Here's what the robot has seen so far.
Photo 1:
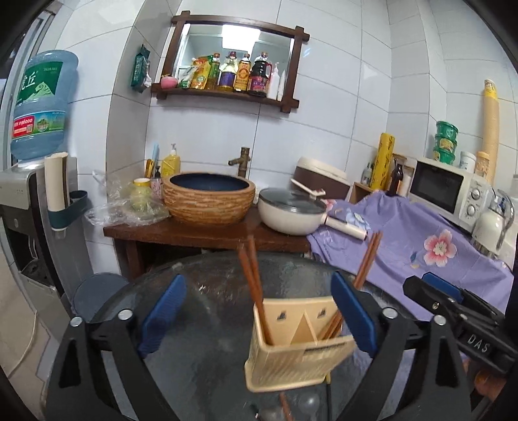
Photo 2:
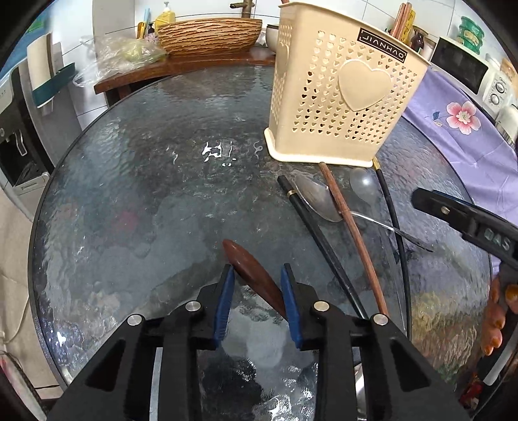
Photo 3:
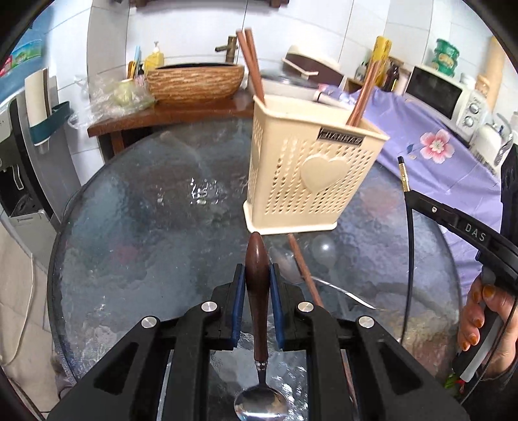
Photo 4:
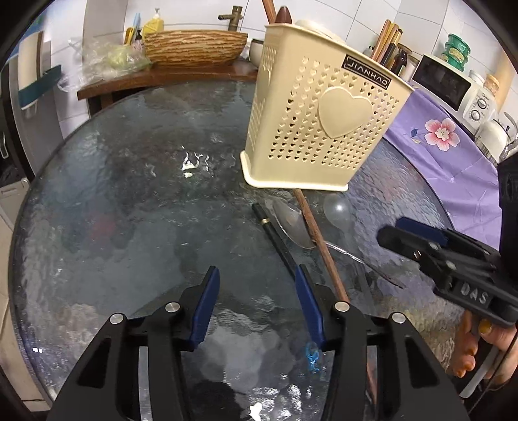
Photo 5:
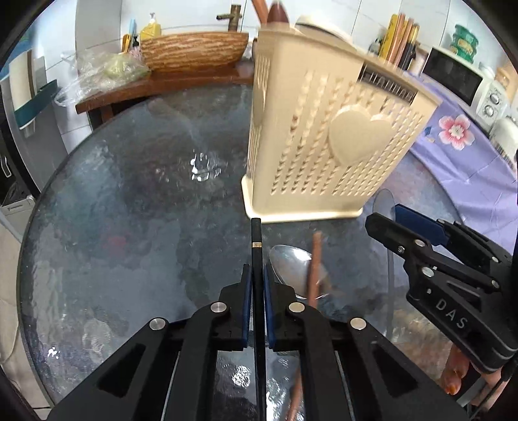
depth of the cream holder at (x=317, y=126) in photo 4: 15 cm.
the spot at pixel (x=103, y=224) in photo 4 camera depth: 14 cm.
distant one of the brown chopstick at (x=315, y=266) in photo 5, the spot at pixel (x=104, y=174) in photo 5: The spot at pixel (x=104, y=174) in photo 5.
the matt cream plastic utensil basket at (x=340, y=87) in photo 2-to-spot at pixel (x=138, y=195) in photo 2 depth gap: 3 cm.
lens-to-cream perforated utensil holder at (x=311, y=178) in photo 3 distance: 20 cm.
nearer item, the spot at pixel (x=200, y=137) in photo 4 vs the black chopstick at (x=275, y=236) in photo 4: The black chopstick at (x=275, y=236) in photo 4.
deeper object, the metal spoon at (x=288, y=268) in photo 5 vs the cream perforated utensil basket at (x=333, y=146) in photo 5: The metal spoon.
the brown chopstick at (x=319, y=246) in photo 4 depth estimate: 17 cm.
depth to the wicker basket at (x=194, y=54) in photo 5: 40 cm.
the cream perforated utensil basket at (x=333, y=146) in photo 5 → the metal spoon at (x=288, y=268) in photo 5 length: 10 cm.
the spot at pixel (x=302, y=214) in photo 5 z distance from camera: 19 cm.
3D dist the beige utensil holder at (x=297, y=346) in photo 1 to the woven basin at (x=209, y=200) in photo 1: 55 cm.
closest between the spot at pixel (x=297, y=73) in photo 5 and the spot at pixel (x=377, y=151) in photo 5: The spot at pixel (x=297, y=73) in photo 5.
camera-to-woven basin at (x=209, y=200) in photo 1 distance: 64 cm.
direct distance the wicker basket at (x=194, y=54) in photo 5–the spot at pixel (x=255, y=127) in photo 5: 51 cm.
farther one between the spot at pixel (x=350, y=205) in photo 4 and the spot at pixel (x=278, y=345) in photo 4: The spot at pixel (x=350, y=205) in photo 4.
